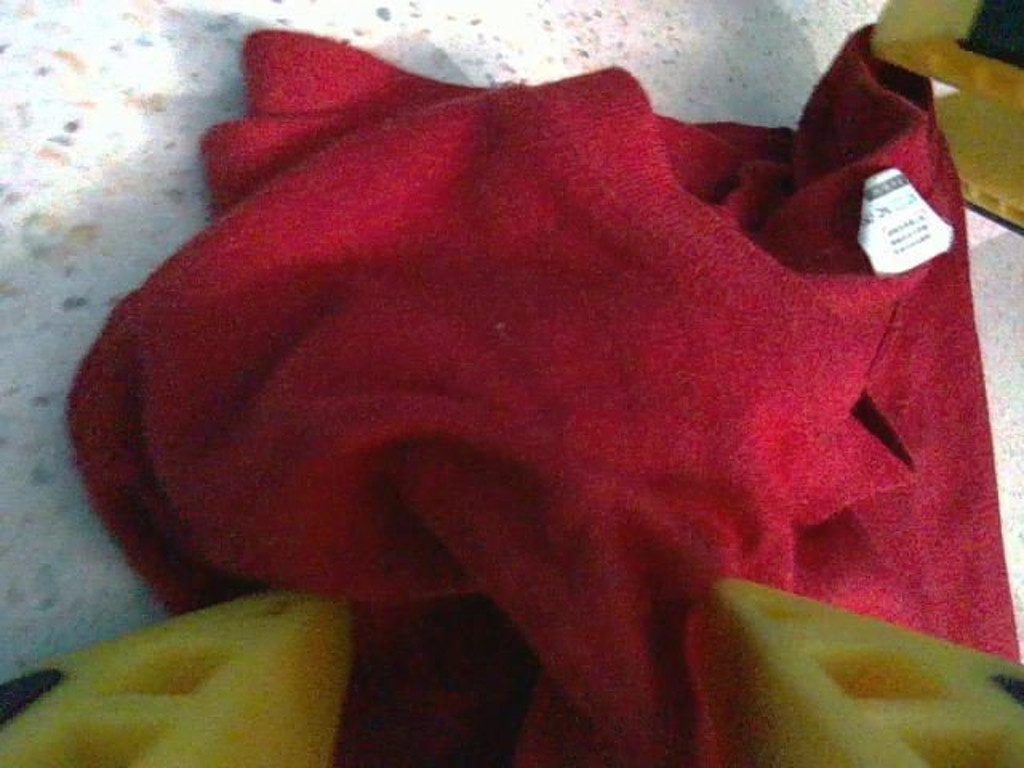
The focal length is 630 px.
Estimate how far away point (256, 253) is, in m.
0.088
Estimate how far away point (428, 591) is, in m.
0.089
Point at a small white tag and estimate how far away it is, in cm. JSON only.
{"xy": [904, 232], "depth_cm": 13.2}
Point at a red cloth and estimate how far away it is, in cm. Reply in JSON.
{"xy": [506, 367], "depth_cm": 9.1}
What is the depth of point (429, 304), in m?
0.092
